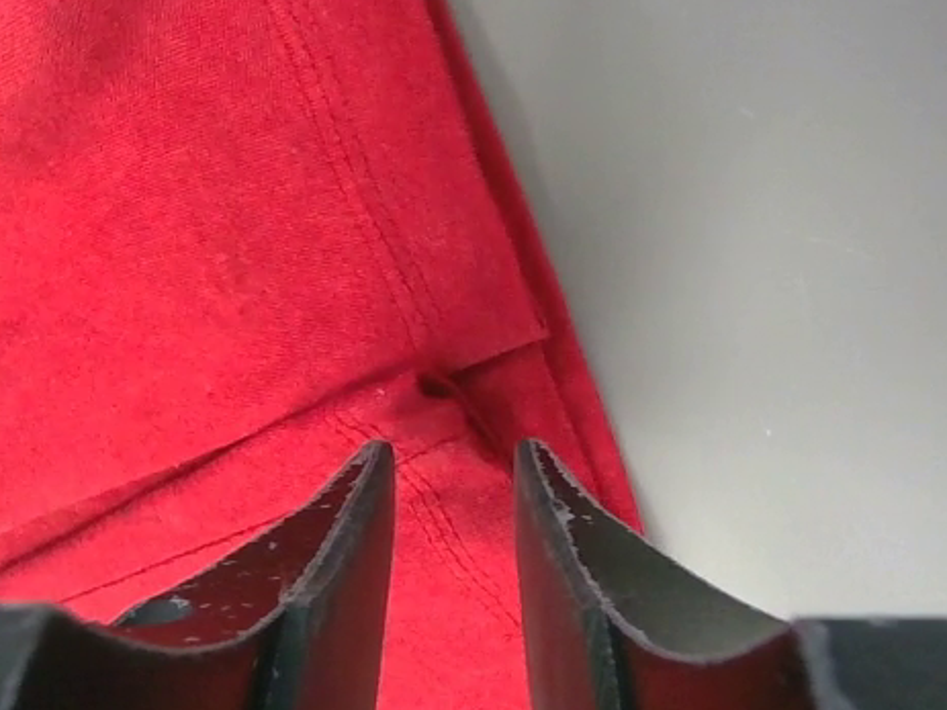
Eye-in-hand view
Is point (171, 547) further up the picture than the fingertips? No.
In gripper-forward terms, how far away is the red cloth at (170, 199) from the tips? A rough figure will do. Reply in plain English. Ignoring sideways offset, the red cloth at (170, 199) is ahead of the fingertips along the tool axis by 4 cm.
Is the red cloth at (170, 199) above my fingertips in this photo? Yes.
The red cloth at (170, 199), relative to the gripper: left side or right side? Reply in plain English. Horizontally, the red cloth at (170, 199) is offset from the gripper to the left.
